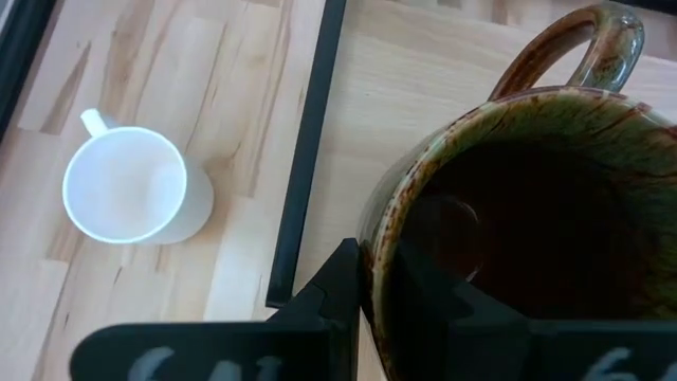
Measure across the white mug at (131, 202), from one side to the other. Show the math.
Physical size ≈ 8.6 cm
Edge pixels: (116, 244), (157, 132)
Size in pixels = √((157 - 116)² + (244 - 132)²) = 119 px
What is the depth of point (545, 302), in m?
0.144
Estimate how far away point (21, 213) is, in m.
0.323
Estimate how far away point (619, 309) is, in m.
0.123
